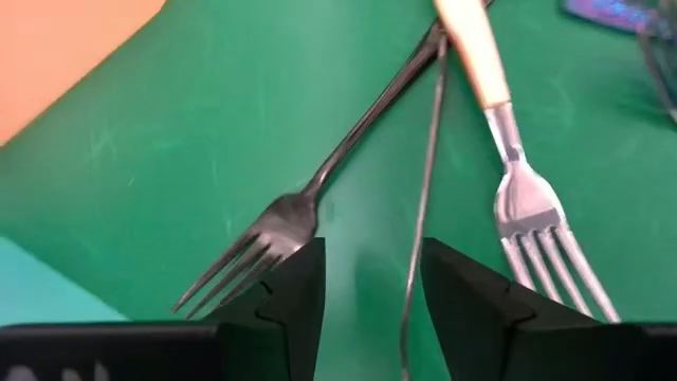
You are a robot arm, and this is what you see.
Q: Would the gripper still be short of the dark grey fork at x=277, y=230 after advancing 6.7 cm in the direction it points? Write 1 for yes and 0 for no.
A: 0
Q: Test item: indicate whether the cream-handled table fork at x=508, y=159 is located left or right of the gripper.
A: right
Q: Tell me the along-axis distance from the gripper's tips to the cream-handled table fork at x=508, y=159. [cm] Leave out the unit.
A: 3.5
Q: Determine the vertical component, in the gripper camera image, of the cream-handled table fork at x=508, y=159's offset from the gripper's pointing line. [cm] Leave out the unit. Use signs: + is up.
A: +2.2
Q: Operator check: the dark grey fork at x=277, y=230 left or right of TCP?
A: left
